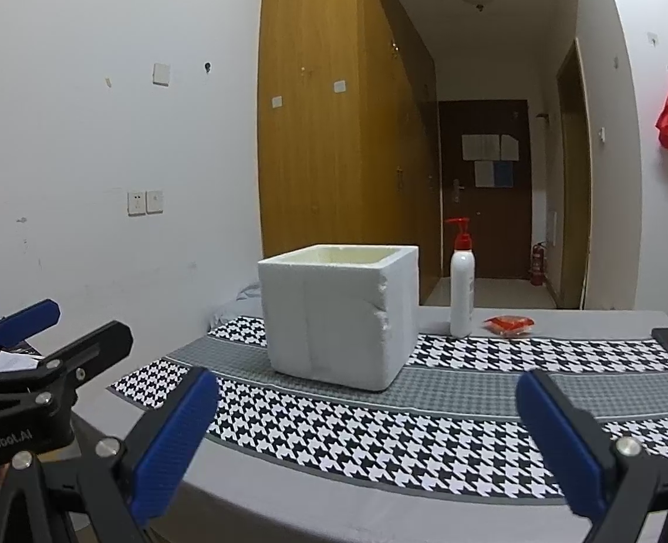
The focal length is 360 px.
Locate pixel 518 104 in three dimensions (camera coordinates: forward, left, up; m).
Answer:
(3.322, -2.017, 1.872)

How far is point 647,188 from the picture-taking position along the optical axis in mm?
1017

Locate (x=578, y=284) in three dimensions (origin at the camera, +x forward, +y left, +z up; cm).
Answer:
(249.1, -201.8, -11.5)

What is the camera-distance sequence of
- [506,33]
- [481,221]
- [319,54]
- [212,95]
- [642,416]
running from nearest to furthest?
[642,416] < [212,95] < [319,54] < [506,33] < [481,221]

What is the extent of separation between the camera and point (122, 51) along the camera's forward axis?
3.279ft

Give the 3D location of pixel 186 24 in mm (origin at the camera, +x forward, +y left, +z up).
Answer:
(1242, 696, 1100)

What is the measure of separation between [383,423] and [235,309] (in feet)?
4.397

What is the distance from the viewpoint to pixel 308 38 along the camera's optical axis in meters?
1.611

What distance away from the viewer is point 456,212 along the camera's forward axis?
389.8cm

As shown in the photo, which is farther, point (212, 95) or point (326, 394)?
point (212, 95)

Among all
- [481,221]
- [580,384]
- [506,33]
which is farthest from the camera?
[481,221]

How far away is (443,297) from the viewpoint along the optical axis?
10.887ft

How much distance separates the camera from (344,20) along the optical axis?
1.513 meters

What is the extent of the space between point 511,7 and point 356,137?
2055 millimetres

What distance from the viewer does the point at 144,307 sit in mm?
1264

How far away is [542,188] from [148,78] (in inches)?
149.25

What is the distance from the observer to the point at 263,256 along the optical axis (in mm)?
1983

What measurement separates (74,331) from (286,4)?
1.908 meters

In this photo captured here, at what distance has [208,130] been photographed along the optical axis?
4.953ft

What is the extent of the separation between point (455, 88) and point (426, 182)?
4.741 ft

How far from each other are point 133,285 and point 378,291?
1.147 metres

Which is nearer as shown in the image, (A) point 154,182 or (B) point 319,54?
(A) point 154,182
